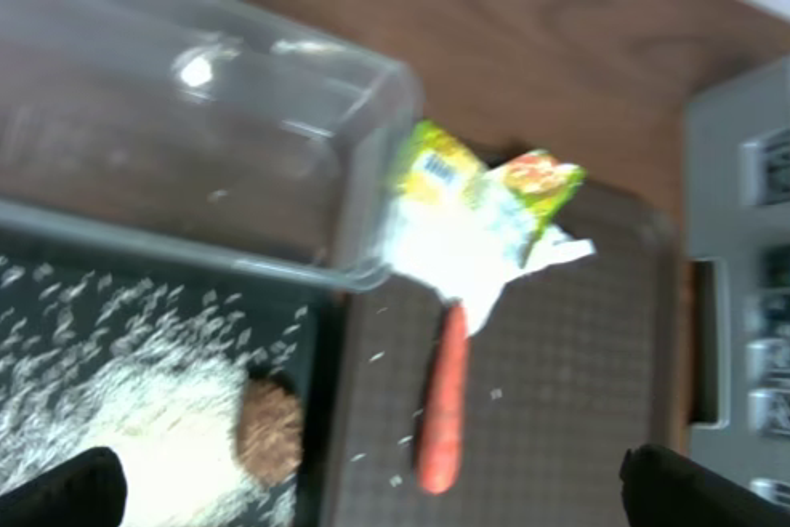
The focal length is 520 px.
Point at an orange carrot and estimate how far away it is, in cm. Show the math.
Position in the image: (444, 402)
Opposite edges: (436, 494), (452, 307)
Size in the image = √((452 − 436)² + (494 − 307)²) = 188 px
Physical size ≈ 13.1 cm
Depth = focal length × physical size ÷ size in the image = 520 × 13.1 ÷ 188 = 36.2 cm
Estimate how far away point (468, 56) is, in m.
0.43
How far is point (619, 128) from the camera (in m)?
0.48
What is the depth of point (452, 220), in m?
0.37
